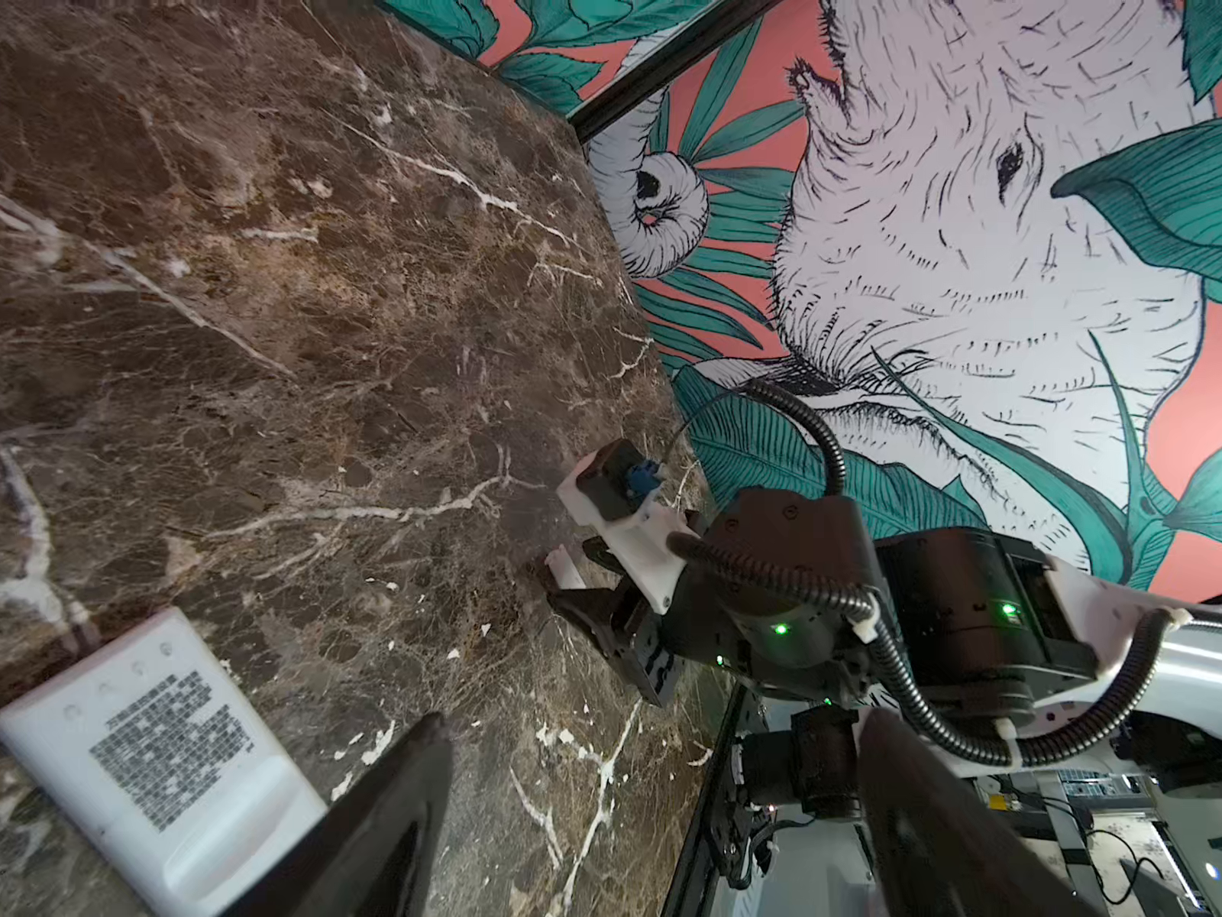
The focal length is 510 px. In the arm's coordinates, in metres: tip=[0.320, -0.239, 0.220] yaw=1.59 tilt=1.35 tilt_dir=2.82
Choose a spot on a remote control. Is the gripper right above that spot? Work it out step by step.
Remote control: pixel (163, 763)
Where the gripper would land: (166, 819)
Gap right in the image ≈ -0.008 m
Gap up in the image ≈ 0.015 m
Image right, in the arm's axes = (cos(yaw), sin(yaw)) = (cos(1.59), sin(1.59)) = (-0.019, 1.000)
Image up, in the arm's axes = (-sin(yaw), cos(yaw)) = (-1.000, -0.019)
Move = gap right * image right + gap up * image up = -0.008 * (-0.019, 1.000) + 0.015 * (-1.000, -0.019) = (-0.015, -0.008) m
Target = tip + move = (0.320, -0.239) + (-0.015, -0.008) = (0.305, -0.247) m
Length of the move = sqrt((-0.015)^2 + (-0.008)^2) = 0.017 m
Lined up (within 0.02 m)? 0.017 < 0.02, so yes
